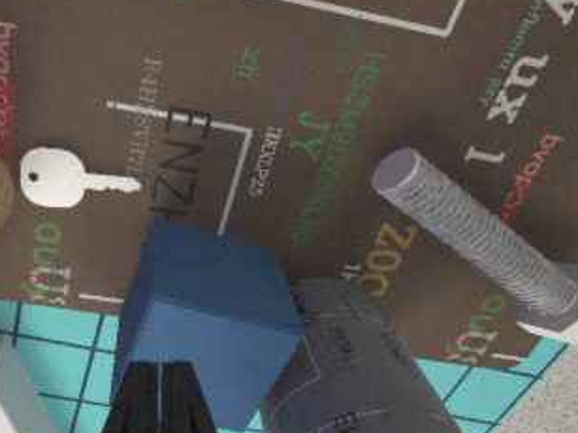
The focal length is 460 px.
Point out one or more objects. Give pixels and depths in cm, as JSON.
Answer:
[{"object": "bolt", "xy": [497, 251], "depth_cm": 20.3}, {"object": "key", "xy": [64, 177], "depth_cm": 16.3}, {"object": "cube", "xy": [209, 319], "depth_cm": 14.8}]

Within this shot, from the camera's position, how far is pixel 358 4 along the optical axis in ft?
0.548

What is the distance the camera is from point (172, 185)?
0.180 metres

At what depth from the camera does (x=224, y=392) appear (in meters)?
0.165

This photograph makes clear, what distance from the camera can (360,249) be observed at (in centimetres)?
21.8

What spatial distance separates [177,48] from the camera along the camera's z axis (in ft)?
0.513

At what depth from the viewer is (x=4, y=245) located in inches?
6.80

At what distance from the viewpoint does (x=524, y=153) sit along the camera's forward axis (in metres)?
0.213

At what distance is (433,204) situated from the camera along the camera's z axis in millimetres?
185
